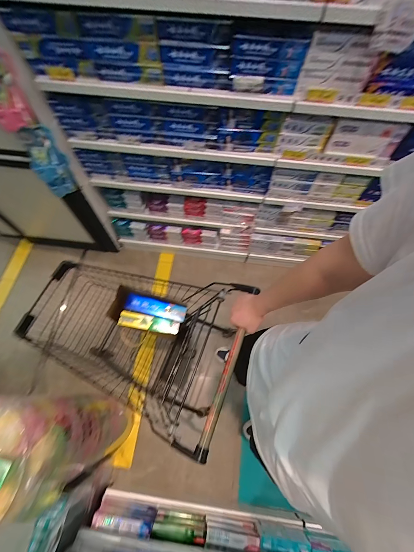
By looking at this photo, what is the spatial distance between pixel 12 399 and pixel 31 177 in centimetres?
114.6

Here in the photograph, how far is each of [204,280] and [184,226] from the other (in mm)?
450

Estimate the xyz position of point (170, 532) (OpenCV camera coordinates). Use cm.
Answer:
(-13.7, 97.2, 91.1)

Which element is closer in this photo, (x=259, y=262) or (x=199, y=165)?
(x=199, y=165)

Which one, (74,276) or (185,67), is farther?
(74,276)

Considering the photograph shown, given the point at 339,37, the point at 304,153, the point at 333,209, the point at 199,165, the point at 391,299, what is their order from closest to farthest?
the point at 391,299
the point at 339,37
the point at 304,153
the point at 199,165
the point at 333,209

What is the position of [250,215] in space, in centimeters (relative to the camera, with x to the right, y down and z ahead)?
(25.0, -34.2, 136.7)

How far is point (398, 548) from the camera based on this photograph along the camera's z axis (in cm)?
18.9

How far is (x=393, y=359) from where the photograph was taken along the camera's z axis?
0.22 metres

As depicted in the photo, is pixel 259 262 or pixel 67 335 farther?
pixel 259 262

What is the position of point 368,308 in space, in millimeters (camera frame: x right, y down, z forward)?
(174, 35, 258)

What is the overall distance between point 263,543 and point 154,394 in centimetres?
68.2

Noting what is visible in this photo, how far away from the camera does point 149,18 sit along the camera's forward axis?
0.73m

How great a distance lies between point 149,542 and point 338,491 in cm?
99.1

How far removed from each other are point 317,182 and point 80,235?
4.950 ft

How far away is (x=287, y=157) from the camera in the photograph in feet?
3.33

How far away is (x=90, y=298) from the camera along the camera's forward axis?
44.79 inches

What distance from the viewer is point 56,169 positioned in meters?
1.07

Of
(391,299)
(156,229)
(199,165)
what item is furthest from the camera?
(156,229)

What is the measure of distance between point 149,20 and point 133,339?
114.7cm

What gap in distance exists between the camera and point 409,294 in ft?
0.71

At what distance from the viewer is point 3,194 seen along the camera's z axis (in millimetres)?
1417

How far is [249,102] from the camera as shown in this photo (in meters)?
0.84
